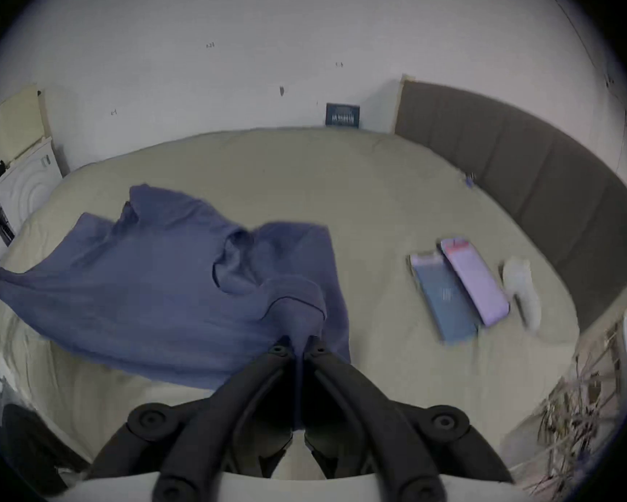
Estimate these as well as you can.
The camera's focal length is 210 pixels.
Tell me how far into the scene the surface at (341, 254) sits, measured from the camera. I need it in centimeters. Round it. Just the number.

28

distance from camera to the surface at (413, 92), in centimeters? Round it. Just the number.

67

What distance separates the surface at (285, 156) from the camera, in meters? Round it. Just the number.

0.54

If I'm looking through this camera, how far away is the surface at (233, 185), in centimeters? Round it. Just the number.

41

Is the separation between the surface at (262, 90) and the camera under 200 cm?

Yes.

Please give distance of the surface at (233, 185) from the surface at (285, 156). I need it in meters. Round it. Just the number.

0.20

